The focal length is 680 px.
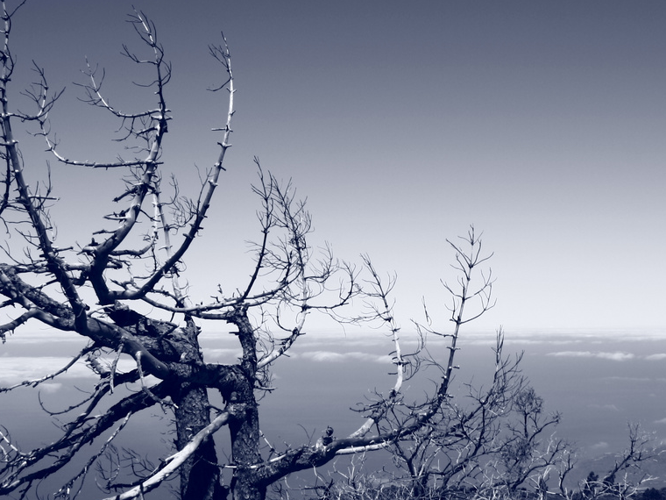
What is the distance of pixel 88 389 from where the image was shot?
7.25 meters

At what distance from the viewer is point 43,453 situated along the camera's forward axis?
6783 millimetres

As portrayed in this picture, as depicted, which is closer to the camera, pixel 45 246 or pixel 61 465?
pixel 45 246

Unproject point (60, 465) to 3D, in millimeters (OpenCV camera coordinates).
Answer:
(-2683, 2177, 6970)

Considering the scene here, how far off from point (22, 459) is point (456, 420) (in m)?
4.29

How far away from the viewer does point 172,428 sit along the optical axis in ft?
24.6

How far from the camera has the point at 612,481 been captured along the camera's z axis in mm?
7143

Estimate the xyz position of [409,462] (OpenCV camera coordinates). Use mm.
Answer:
(806, 2225, 6871)

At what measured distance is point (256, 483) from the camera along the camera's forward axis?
6.84 m

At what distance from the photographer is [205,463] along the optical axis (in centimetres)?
690

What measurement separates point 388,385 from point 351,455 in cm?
110

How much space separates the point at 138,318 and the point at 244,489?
2.01 metres

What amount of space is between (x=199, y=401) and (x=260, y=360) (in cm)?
73

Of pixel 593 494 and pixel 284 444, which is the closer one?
pixel 593 494

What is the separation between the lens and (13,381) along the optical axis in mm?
7071

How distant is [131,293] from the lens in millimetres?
6616

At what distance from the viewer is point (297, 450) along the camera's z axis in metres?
6.83

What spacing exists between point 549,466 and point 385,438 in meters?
1.68

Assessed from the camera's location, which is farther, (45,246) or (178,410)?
(178,410)

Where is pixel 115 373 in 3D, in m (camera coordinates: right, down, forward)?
(-2.04, 1.21, 6.67)

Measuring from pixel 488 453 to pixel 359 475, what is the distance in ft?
4.41
